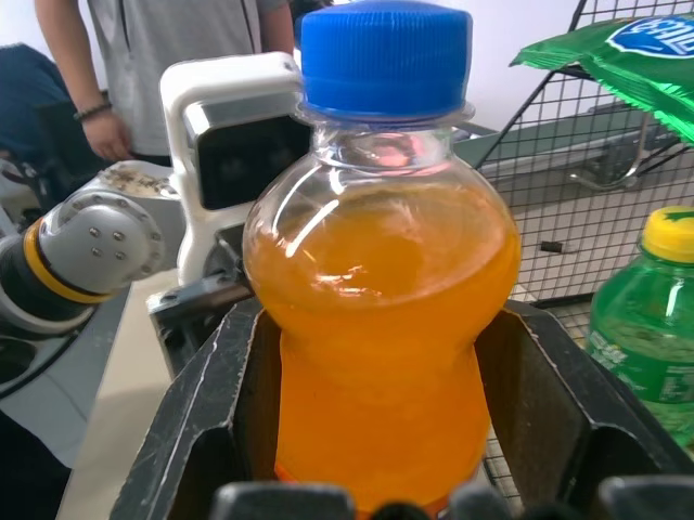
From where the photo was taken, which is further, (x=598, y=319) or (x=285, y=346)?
(x=598, y=319)

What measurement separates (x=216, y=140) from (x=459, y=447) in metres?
0.103

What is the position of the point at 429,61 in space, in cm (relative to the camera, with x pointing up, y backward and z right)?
(3.0, -6.2, 1.3)

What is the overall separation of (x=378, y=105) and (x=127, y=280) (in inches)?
8.63

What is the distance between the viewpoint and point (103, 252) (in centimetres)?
22.2

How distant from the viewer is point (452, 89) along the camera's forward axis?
2.60 inches

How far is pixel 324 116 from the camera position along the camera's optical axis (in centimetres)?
7.0

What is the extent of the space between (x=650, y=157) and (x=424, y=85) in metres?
0.573

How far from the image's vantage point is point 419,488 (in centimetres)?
9.6

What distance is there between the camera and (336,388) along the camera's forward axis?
0.083 meters

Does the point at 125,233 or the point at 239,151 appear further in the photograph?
the point at 125,233

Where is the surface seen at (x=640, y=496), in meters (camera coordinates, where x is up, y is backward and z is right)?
(-0.029, -0.053, 0.037)

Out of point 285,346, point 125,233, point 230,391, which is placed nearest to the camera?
point 230,391

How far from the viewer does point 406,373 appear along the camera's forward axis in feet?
0.259

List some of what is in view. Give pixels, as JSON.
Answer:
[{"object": "person", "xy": [163, 55]}]

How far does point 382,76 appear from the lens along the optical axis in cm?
6.2

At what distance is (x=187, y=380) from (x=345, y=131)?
0.154 feet

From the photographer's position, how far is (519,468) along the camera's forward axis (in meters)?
0.077
